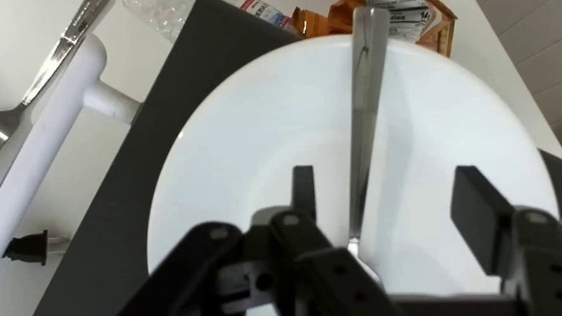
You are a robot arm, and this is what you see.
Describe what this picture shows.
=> A robot gripper is over a round, pale dish with a metal utensil lying across it, with some packages behind it and other items to the left.
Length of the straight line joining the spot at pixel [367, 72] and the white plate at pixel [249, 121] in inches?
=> 2.1 inches.
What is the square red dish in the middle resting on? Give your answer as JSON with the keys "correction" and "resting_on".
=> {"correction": "The dish is round and white, not square and red.", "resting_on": "a dark, flat surface"}
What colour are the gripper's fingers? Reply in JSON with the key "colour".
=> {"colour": "black"}
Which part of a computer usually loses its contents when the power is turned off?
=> RAM (main memory)
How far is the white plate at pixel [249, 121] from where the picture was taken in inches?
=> 7.8 inches.
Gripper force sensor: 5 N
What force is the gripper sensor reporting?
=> The gripper force sensor reads 5 N.
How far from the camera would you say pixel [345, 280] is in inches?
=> 3.7 inches.
